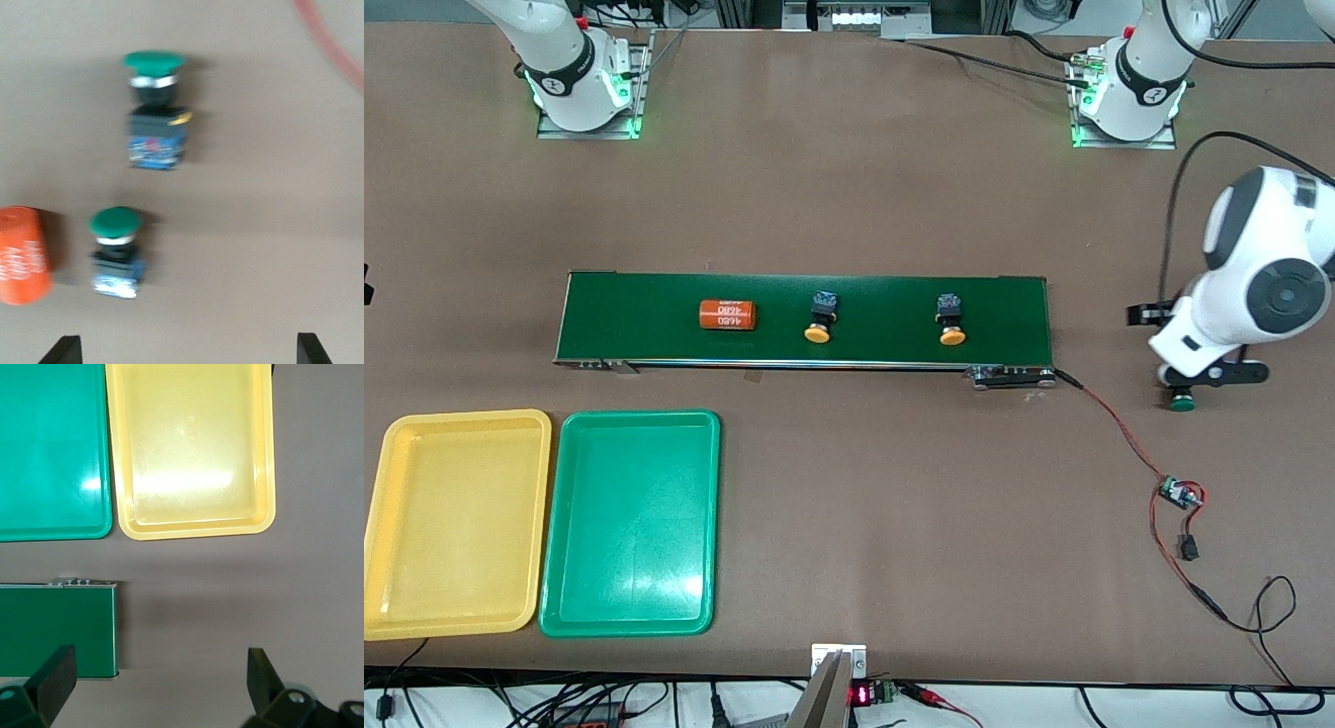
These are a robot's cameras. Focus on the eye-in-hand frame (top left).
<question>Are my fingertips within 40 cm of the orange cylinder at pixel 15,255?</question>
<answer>Yes.</answer>
